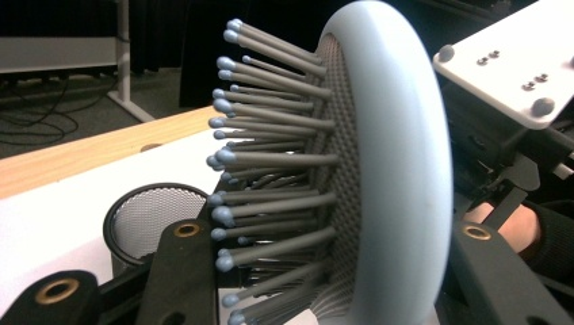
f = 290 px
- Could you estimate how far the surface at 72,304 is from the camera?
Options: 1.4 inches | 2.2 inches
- 2.2 inches
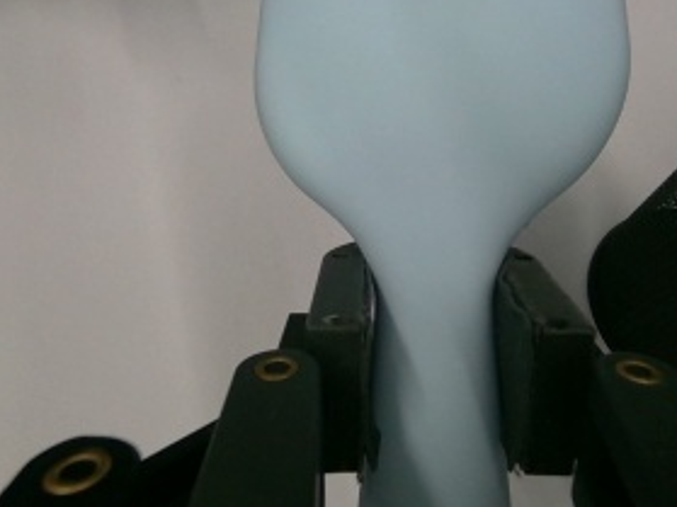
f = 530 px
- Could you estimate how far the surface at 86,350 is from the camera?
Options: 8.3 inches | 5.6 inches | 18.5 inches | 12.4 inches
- 8.3 inches
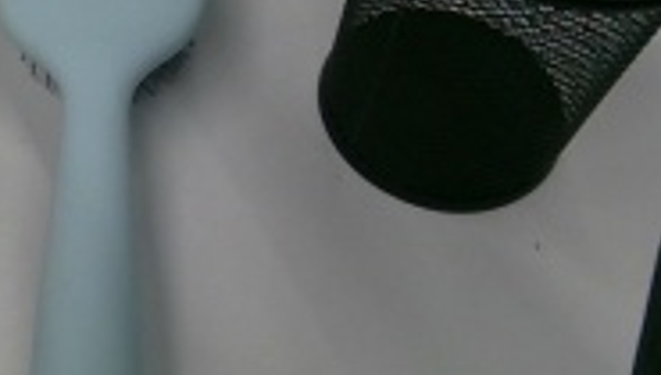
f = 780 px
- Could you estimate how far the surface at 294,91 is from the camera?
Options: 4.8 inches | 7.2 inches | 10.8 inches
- 10.8 inches
